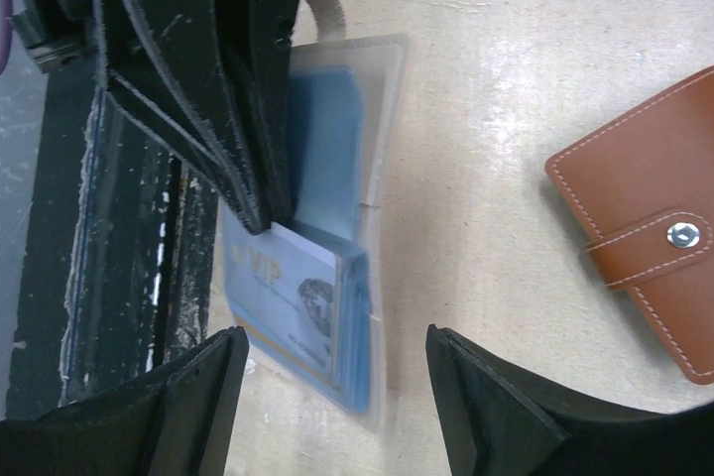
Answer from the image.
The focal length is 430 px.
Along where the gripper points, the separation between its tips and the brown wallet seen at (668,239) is 0.029m.
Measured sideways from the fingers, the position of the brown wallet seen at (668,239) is 0.126m to the right.
